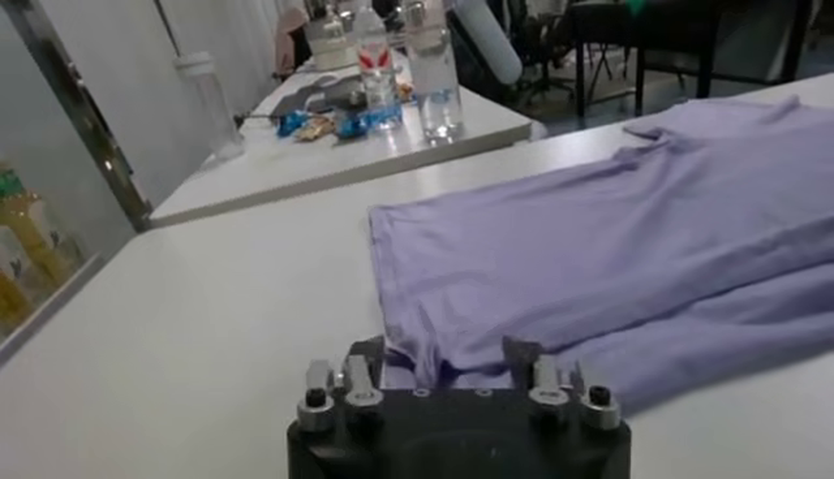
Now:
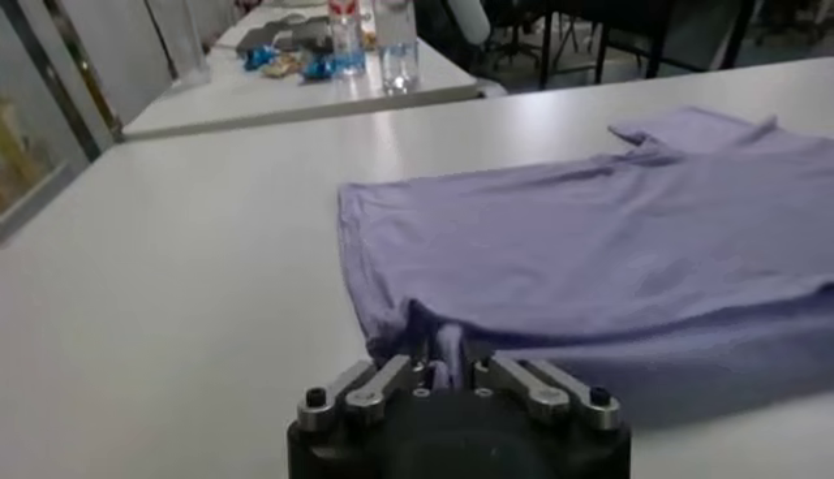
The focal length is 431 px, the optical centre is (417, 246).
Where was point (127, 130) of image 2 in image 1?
[155, 216]
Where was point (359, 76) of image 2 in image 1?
[396, 129]
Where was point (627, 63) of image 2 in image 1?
[667, 83]
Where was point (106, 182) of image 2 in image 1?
[121, 281]
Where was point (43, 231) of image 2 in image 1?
[41, 352]
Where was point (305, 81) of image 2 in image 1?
[339, 141]
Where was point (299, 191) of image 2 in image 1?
[338, 278]
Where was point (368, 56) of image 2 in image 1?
[404, 108]
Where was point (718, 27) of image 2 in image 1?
[772, 34]
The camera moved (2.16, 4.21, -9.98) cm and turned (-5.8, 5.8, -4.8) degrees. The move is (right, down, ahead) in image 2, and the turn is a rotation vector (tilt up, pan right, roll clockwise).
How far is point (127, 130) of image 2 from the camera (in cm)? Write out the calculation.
Same point in image 1: (155, 216)
Lens distortion: small
With the camera's turn undone = (155, 216) rotated by (5.8, -5.8, 4.8) degrees = (92, 142)
Shift in x = 92 - 127 = -35 px
Pixels from centre = 92 - 417 = -325 px
Depth = (focal length * move right - pixels from centre * move ahead) / shift = (431 * 2.16 - (-325) * (-9.98)) / (-35) = (930.96 - 3243.5) / (-35) = -2312.54 / (-35) = 66.1 cm
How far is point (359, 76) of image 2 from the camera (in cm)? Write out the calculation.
Same point in image 1: (396, 129)
Lens distortion: small
With the camera's turn undone = (396, 129) rotated by (5.8, -5.8, 4.8) degrees = (363, 76)
Shift in x = 363 - 359 = 4 px, too small to triangulate
Depth by eye ≈ 83.8 cm
